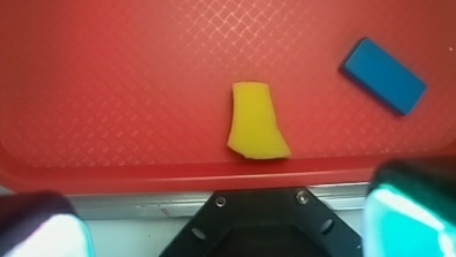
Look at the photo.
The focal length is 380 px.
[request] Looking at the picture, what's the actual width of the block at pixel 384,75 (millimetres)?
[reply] 34 mm.
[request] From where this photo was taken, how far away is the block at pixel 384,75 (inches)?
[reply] 11.9 in.
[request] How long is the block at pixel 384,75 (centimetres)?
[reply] 6.8 cm.
